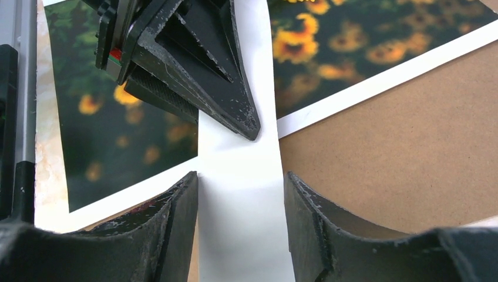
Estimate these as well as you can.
1. Q: how far are the fingertips from the white sheet at pixel x=244, y=255 in cm?
4.3 centimeters
